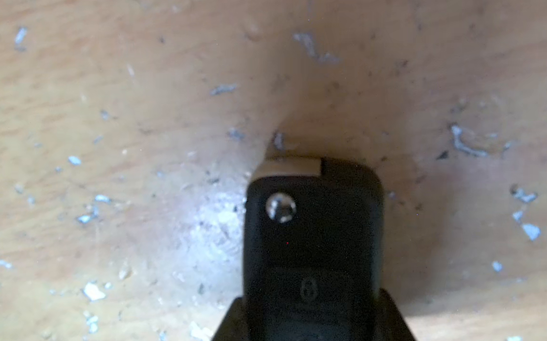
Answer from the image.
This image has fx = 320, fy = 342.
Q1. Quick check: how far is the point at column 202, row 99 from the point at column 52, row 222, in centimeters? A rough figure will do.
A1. I get 6 centimeters.

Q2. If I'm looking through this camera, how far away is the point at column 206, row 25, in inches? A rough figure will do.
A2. Around 3 inches.

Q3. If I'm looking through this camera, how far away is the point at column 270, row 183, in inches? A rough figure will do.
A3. Looks like 3 inches.

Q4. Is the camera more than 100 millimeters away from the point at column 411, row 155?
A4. Nope

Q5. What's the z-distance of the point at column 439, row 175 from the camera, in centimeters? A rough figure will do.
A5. The camera is 8 centimeters from the point at column 439, row 175.

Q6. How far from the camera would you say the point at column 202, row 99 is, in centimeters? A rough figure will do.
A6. I'd say 8 centimeters.

